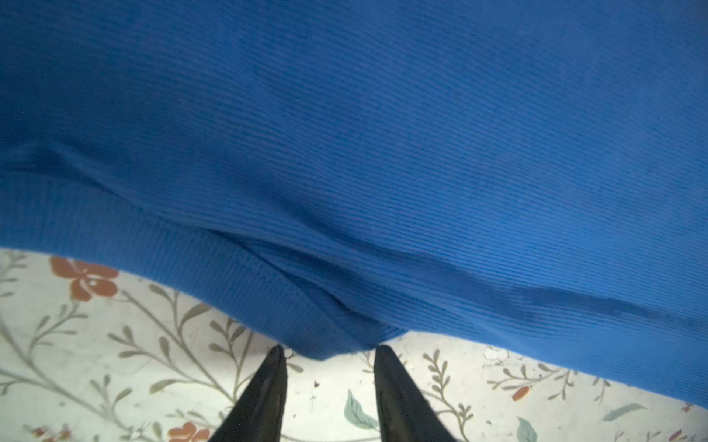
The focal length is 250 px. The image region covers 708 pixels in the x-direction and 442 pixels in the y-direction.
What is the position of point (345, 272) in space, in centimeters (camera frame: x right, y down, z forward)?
(0.4, 1.9, 9.3)

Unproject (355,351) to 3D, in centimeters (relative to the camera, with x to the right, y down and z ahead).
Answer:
(0.8, 5.1, 10.1)

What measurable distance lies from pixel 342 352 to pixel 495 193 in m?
0.082

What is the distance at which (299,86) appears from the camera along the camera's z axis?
2.94 inches

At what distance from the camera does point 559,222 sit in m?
0.096

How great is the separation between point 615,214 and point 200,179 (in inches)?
6.10

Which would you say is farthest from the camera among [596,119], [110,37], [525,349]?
[525,349]

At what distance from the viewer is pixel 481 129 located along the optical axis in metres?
0.083

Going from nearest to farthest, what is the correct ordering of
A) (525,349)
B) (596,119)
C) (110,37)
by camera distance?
(110,37), (596,119), (525,349)

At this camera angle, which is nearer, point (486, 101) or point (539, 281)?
point (486, 101)

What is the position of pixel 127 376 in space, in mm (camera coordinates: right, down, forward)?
(-80, 57, 95)

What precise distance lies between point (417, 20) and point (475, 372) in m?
0.142

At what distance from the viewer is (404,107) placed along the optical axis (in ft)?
0.259

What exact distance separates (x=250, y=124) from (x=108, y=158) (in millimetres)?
43

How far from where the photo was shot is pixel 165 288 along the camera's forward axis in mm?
89

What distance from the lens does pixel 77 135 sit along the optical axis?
0.072m

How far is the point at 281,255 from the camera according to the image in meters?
0.090

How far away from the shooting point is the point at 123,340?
92mm

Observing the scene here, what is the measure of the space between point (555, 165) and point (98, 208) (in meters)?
0.154

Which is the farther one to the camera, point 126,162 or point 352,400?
point 352,400

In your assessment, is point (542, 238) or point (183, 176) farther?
point (542, 238)

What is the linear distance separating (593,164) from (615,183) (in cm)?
1.4

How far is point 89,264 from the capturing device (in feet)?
0.273
